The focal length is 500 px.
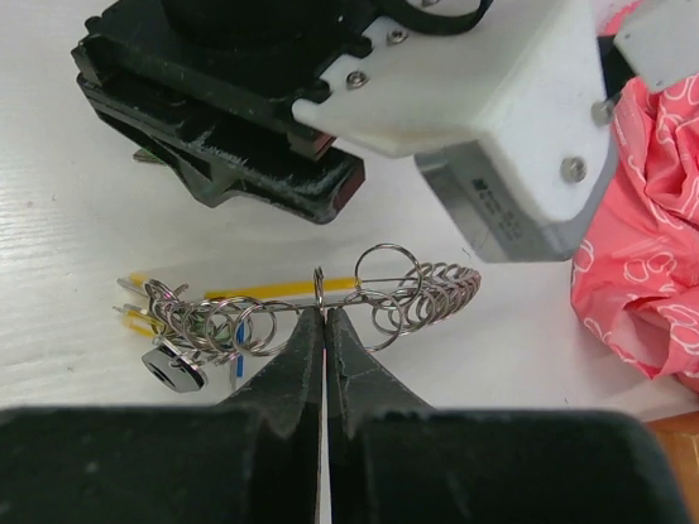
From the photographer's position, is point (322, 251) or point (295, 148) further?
point (322, 251)

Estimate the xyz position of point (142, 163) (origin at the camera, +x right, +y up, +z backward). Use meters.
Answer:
(-0.107, 0.051, -0.250)

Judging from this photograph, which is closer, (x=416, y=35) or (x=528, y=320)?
(x=416, y=35)

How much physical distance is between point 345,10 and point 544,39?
0.055 m

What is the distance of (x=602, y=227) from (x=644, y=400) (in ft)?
0.444

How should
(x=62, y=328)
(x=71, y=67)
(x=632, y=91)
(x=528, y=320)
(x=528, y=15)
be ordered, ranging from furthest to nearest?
(x=632, y=91), (x=528, y=320), (x=71, y=67), (x=62, y=328), (x=528, y=15)

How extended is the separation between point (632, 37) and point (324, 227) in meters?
0.194

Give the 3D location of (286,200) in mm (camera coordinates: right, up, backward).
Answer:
(-18, 17, -137)

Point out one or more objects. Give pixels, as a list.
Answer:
- keyring (320, 288)

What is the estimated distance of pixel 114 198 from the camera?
240 millimetres

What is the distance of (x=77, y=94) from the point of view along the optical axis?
0.242m

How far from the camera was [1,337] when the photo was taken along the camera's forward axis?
0.210 metres

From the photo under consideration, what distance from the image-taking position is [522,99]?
0.098m

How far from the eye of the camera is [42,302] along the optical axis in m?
0.219

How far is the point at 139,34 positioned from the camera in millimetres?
138

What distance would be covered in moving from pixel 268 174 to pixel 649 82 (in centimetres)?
9.7

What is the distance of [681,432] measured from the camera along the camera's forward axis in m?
0.333

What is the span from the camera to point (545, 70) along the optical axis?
0.331 ft
